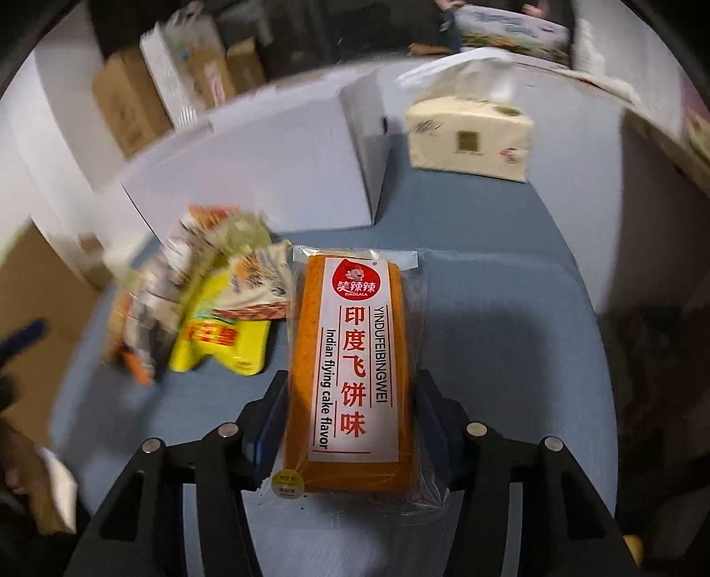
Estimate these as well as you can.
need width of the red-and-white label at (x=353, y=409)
approximately 0.033 m
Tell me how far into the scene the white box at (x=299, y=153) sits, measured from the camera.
approximately 0.180 m
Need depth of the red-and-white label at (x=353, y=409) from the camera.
approximately 0.100 m
